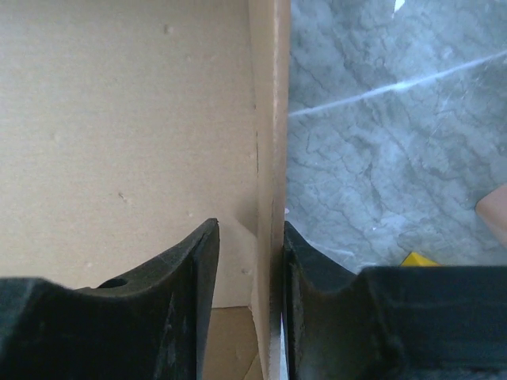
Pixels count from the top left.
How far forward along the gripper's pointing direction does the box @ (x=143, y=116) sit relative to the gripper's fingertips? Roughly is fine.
about 4 centimetres
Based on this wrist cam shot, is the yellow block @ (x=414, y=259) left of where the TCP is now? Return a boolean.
false
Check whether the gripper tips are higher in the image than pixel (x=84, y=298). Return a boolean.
true
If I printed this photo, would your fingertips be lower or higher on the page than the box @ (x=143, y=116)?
lower
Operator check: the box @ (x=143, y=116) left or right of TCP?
left
